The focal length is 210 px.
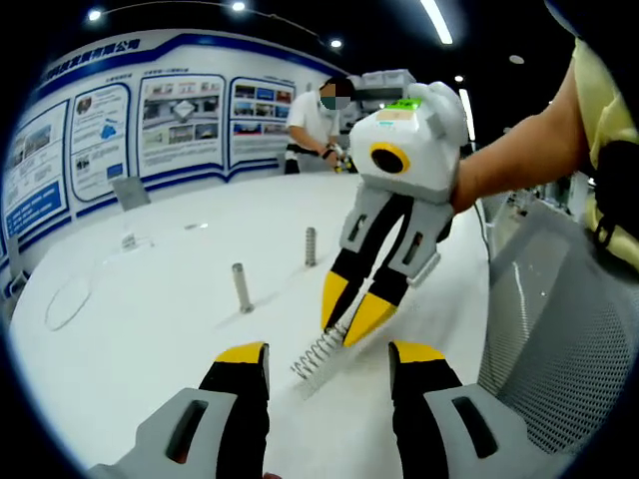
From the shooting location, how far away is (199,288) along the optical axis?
0.808 feet

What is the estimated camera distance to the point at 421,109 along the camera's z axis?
0.10 meters

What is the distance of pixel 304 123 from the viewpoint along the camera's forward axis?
1.24 m

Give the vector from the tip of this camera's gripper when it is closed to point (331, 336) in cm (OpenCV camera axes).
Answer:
(0.2, 1.3, 3.9)

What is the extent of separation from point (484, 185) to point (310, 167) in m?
1.50

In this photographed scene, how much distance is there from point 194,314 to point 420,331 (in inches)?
10.03

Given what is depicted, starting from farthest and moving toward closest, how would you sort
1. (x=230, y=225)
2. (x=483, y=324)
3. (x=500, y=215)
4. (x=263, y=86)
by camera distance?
1. (x=263, y=86)
2. (x=500, y=215)
3. (x=230, y=225)
4. (x=483, y=324)

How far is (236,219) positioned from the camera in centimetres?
50.7

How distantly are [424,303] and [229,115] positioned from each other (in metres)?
2.47

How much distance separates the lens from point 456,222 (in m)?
0.56

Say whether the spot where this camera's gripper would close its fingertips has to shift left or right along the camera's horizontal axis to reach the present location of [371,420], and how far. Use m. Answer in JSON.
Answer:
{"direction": "right", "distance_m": 0.031}

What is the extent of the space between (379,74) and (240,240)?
8.862 feet

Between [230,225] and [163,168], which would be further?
[163,168]

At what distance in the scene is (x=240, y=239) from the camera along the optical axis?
39.6 centimetres

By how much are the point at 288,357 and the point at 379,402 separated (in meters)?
0.09

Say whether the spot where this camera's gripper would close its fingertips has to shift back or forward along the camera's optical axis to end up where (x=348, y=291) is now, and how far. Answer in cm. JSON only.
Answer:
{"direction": "forward", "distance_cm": 4.7}

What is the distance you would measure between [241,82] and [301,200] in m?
2.16

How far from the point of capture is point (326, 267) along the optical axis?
0.31m

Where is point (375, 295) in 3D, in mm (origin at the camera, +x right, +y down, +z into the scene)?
(35, 35, 141)

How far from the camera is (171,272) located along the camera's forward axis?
0.27 m

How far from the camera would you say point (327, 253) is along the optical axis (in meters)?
0.35

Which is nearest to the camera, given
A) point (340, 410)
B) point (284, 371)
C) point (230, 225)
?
point (340, 410)

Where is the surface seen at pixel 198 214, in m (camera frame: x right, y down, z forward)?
(-0.378, -0.093, 0.545)

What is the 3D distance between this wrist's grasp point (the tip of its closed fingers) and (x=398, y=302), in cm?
5.6

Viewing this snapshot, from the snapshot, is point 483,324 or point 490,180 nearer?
point 490,180

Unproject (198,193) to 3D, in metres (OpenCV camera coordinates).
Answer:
(-0.603, -0.247, 0.855)

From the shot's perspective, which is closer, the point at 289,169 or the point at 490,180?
the point at 490,180
